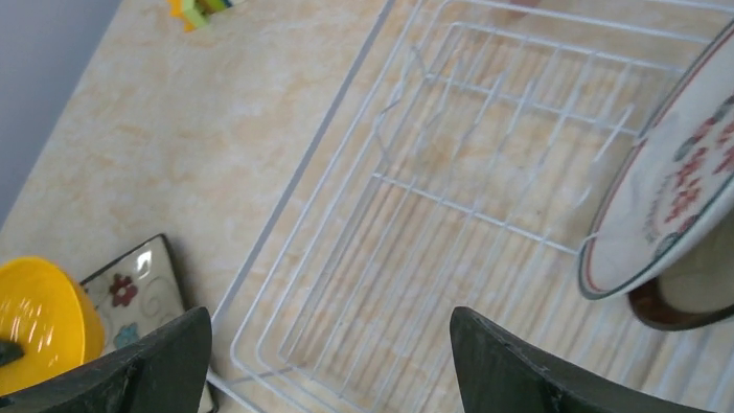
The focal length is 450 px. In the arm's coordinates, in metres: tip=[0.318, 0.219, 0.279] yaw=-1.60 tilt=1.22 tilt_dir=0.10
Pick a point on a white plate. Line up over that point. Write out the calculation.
White plate: pixel (710, 138)
Going straight down, the gripper lands at: (440, 374)
Error right in the image ≈ 0.182 m
Error up in the image ≈ 0.122 m
Image right, in the arm's axes = (cos(yaw), sin(yaw)) = (cos(-1.60), sin(-1.60)) = (-0.029, -1.000)
Image up, in the arm's axes = (-sin(yaw), cos(yaw)) = (1.000, -0.029)
Move = error right × image right + error up × image up = 0.182 × (-0.029, -1.000) + 0.122 × (1.000, -0.029) = (0.117, -0.186) m
New position = tip + move = (0.318, 0.219) + (0.117, -0.186) = (0.435, 0.033) m
Length of the move = √(0.117² + (-0.186)²) = 0.220 m
Lined up already (within 0.02 m)? 0.220 ≥ 0.02, so no
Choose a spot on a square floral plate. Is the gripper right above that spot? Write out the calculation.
Square floral plate: pixel (132, 288)
Going straight down, the gripper lands at: (440, 374)
Error right in the image ≈ -0.336 m
Error up in the image ≈ 0.100 m
Image right, in the arm's axes = (cos(yaw), sin(yaw)) = (cos(-1.60), sin(-1.60)) = (-0.029, -1.000)
Image up, in the arm's axes = (-sin(yaw), cos(yaw)) = (1.000, -0.029)
Move = error right × image right + error up × image up = -0.336 × (-0.029, -1.000) + 0.100 × (1.000, -0.029) = (0.110, 0.333) m
New position = tip + move = (0.318, 0.219) + (0.110, 0.333) = (0.428, 0.552) m
Length of the move = √(0.110² + 0.333²) = 0.351 m
Lined up (within 0.02 m)? 0.351 ≥ 0.02, so no
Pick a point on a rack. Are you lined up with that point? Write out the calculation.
Rack: pixel (501, 93)
Going straight down, the gripper lands at: (440, 374)
Error right in the image ≈ 0.076 m
Error up in the image ≈ 0.255 m
Image right, in the arm's axes = (cos(yaw), sin(yaw)) = (cos(-1.60), sin(-1.60)) = (-0.029, -1.000)
Image up, in the arm's axes = (-sin(yaw), cos(yaw)) = (1.000, -0.029)
Move = error right × image right + error up × image up = 0.076 × (-0.029, -1.000) + 0.255 × (1.000, -0.029) = (0.253, -0.083) m
New position = tip + move = (0.318, 0.219) + (0.253, -0.083) = (0.571, 0.136) m
Length of the move = √(0.253² + (-0.083)²) = 0.266 m
Lined up (within 0.02 m)? 0.266 ≥ 0.02, so no
